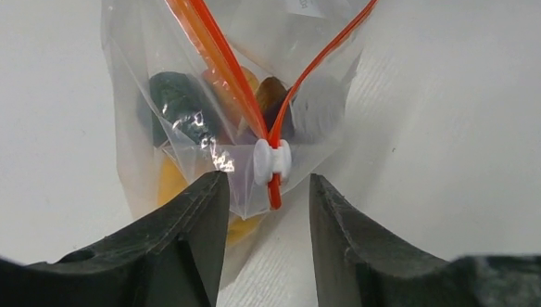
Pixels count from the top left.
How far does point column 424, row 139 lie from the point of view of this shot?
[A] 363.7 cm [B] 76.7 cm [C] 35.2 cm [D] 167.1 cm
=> [C]
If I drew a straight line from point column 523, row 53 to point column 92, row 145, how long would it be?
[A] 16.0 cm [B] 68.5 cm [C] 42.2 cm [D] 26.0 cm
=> [C]
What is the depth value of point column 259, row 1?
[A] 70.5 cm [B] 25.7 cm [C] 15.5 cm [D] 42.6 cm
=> [D]
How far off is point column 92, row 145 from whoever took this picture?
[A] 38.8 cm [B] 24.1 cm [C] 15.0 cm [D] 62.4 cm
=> [A]
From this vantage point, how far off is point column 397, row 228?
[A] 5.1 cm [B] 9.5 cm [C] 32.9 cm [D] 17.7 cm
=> [C]
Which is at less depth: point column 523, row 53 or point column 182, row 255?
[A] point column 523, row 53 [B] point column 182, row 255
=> [B]
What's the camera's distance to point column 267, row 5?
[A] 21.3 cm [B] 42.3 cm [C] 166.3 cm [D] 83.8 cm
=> [B]
